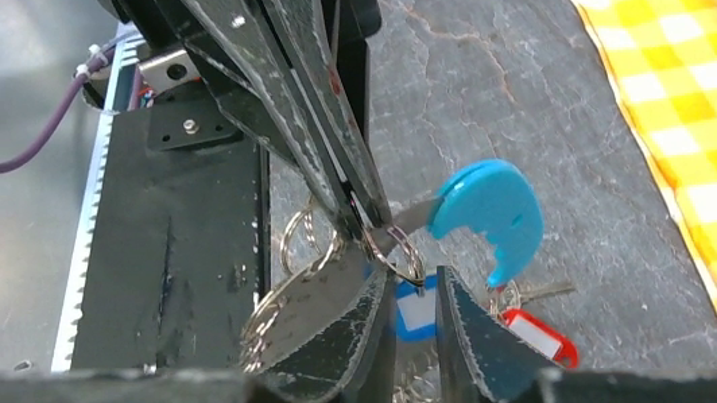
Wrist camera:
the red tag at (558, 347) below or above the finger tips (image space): Below.
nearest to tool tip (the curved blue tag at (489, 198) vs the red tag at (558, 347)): The curved blue tag.
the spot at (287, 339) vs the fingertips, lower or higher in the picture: Lower.
